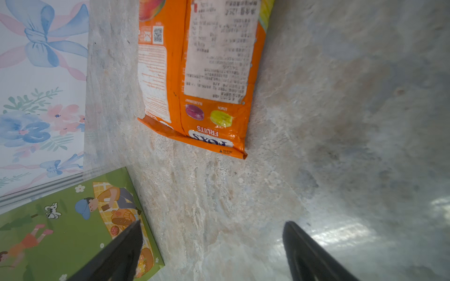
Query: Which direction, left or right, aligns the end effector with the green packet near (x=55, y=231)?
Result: The green packet near (x=55, y=231)? left.
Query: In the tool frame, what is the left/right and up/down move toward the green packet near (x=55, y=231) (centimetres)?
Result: Go 23.0 centimeters left and 13.0 centimeters down.
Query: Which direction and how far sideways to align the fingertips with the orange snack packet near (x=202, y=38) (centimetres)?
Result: Maybe 0.6 centimeters left.
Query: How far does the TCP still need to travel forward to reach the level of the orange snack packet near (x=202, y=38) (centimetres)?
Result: 6.8 centimeters.
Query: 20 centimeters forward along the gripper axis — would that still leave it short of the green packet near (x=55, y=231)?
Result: No.
